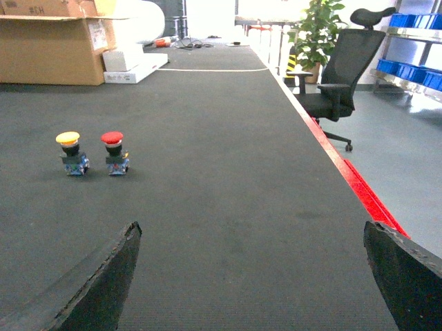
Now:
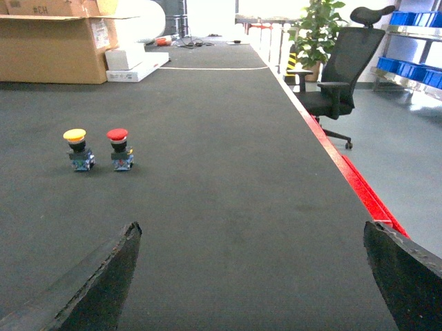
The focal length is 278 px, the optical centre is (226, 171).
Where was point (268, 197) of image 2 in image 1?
[269, 203]
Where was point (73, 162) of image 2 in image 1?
[66, 166]
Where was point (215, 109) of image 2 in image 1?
[213, 112]
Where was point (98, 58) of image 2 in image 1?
[95, 60]
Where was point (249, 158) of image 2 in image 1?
[249, 162]
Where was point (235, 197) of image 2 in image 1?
[234, 203]
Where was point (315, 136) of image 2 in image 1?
[316, 140]
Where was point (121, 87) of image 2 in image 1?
[118, 88]
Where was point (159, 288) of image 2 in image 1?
[153, 302]
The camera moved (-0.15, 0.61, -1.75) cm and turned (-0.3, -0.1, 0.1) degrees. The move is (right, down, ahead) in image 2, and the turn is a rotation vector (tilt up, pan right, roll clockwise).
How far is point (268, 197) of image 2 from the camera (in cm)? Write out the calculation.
Same point in image 1: (269, 203)
Lens distortion: small
Corrected for the turn = (269, 203) rotated by (0.3, 0.1, -0.1) degrees = (270, 201)
Disparity in y = 201 − 197 = 4 px, too small to triangulate
Estimated depth ≈ 48.7 cm
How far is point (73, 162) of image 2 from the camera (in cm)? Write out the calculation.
Same point in image 1: (66, 166)
Lens distortion: small
Corrected for the turn = (66, 166) rotated by (0.3, 0.1, -0.1) degrees = (67, 165)
Disparity in x = 67 − 73 = -6 px, too small to triangulate
Estimated depth ≈ 54.2 cm
